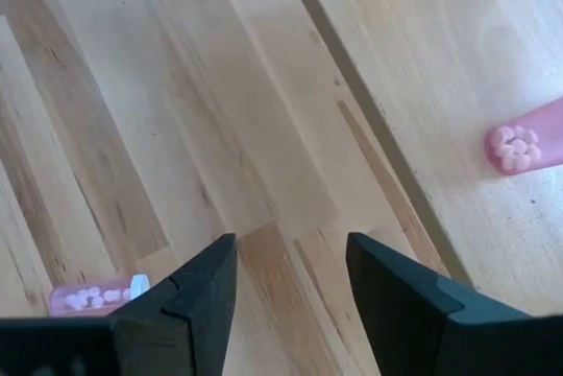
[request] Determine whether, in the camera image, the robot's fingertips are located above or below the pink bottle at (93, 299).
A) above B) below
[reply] A
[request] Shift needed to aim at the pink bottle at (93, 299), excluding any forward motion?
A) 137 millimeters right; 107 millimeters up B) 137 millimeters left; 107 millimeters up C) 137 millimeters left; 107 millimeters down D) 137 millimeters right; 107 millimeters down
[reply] C
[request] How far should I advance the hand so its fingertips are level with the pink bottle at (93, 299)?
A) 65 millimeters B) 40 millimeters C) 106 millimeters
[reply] C
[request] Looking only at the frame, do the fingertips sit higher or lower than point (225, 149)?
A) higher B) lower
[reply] B
